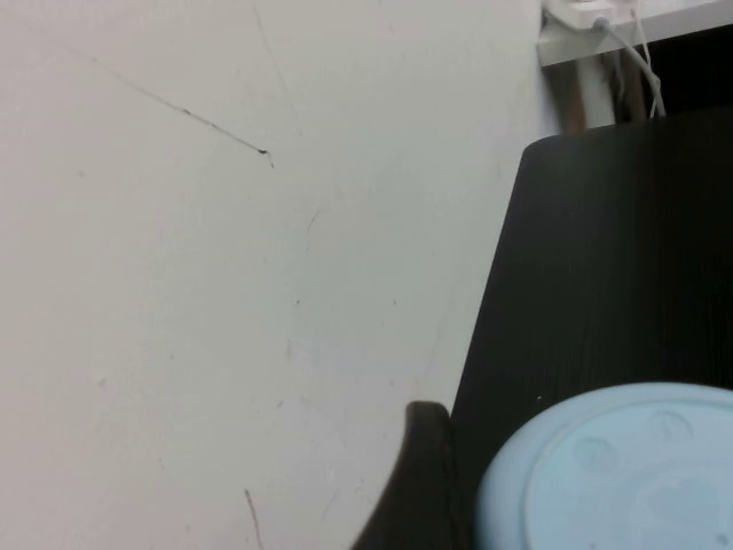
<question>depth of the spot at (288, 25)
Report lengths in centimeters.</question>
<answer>29.9 cm.</answer>
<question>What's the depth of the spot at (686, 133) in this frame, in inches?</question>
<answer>23.3 in.</answer>
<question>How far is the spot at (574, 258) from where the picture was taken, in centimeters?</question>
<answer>51.9 cm.</answer>
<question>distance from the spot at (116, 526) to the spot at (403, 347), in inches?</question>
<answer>8.3 in.</answer>
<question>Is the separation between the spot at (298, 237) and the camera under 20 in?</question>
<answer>Yes.</answer>
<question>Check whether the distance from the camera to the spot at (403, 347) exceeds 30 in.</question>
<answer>No.</answer>
